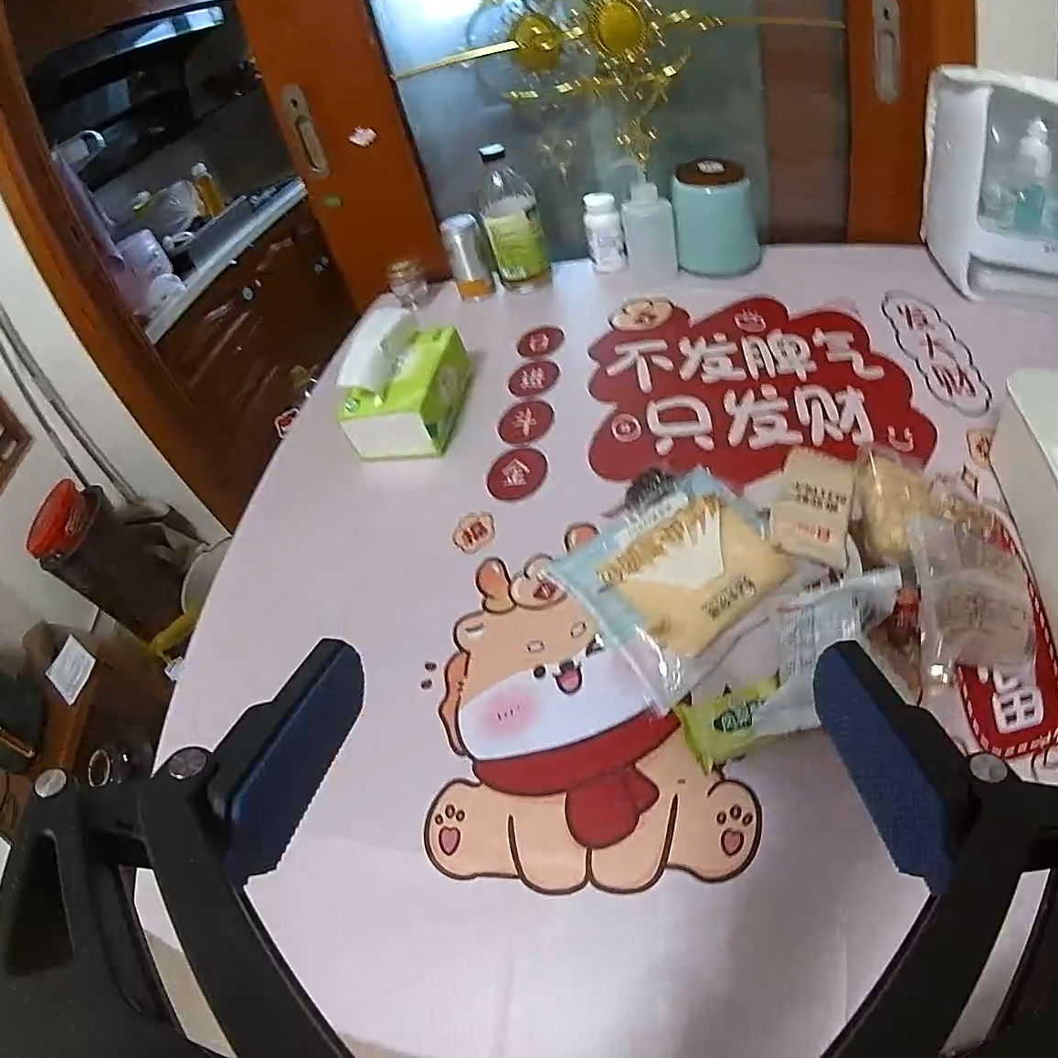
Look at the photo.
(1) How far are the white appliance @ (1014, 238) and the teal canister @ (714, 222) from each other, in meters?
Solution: 0.379 m
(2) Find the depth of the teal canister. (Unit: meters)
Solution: 0.610 m
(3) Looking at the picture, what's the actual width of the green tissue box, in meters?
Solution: 0.087 m
